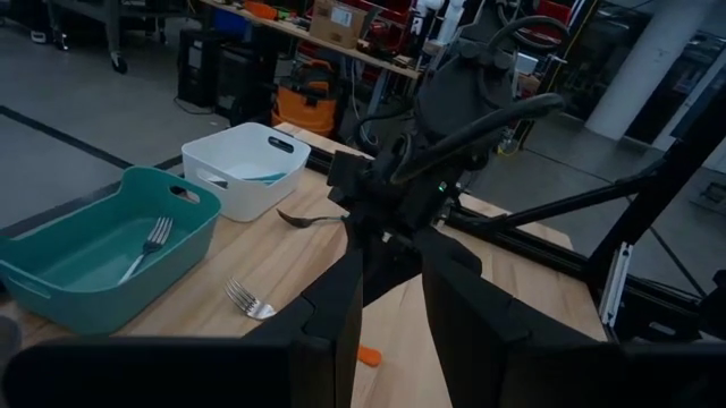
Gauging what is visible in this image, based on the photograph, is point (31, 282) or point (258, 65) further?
point (258, 65)

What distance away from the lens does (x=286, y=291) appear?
47.9 cm

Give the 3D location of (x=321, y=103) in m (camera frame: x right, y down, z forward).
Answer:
(-0.312, -0.741, 2.617)

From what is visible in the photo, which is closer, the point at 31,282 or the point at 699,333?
the point at 31,282

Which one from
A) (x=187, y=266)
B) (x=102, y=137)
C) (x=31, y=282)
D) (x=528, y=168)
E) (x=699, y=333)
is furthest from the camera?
(x=528, y=168)

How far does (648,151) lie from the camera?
5226 mm

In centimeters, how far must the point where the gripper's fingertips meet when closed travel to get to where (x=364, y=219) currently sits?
21.6

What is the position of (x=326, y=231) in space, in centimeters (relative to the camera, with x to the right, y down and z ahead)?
(-6.5, 4.0, 61.3)

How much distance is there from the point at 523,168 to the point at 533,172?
0.12 metres

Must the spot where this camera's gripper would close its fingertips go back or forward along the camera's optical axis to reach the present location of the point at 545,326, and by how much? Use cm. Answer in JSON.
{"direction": "back", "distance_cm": 4.7}

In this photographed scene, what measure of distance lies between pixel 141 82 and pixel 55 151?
4.353ft

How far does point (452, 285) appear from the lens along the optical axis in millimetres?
81

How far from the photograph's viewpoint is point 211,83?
2879 mm

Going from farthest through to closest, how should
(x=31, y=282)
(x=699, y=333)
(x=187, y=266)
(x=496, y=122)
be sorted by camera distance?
(x=699, y=333)
(x=187, y=266)
(x=31, y=282)
(x=496, y=122)

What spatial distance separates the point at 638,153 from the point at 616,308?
227.82 inches

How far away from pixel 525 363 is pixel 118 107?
125.35 inches

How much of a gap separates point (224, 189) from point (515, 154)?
13.950ft

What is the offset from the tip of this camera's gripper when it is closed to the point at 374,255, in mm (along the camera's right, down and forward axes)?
(-2, 22, 207)

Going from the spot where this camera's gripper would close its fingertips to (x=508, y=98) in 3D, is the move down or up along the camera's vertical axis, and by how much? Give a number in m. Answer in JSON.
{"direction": "up", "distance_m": 0.097}

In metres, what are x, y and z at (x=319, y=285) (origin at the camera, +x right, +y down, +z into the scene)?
(-0.010, 0.017, 0.080)

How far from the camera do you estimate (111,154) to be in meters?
2.09

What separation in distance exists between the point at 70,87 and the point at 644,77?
19.536 ft

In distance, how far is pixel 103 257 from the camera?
0.43 meters

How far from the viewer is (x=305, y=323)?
63 millimetres

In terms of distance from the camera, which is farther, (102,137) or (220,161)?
(102,137)

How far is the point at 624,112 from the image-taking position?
4726 millimetres

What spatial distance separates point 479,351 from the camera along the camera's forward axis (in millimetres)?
68
